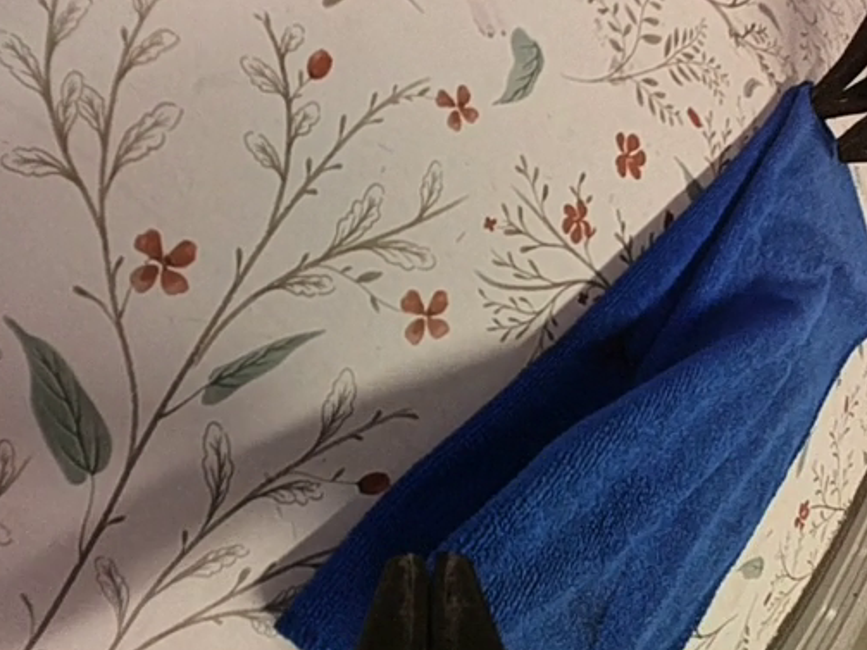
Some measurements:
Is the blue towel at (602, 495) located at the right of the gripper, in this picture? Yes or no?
yes
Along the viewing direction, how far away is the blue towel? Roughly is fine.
about 144 millimeters
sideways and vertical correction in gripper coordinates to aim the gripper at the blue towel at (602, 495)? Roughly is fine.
right 46 millimeters / down 26 millimeters
